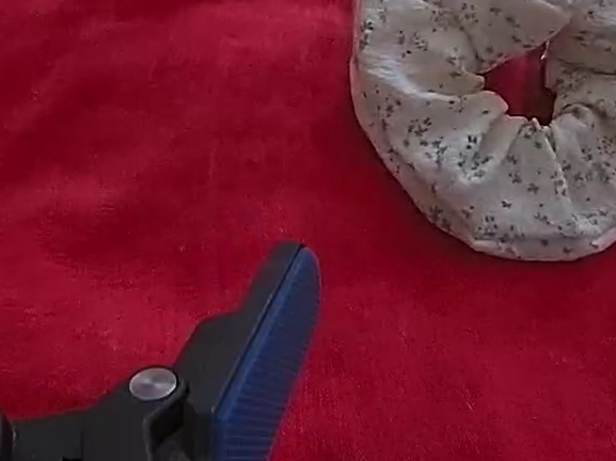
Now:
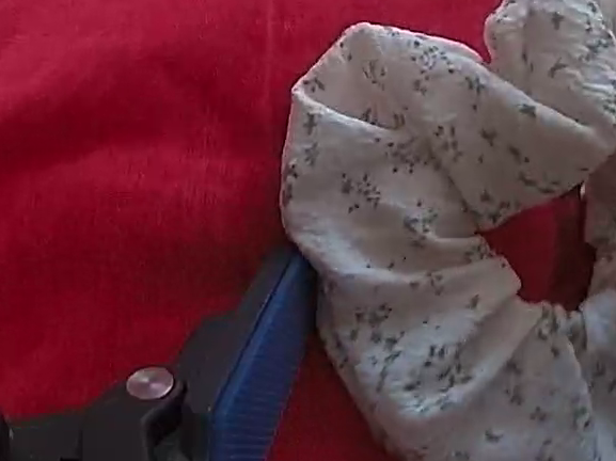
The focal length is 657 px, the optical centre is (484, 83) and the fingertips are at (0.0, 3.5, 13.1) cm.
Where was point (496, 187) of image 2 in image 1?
[497, 43]
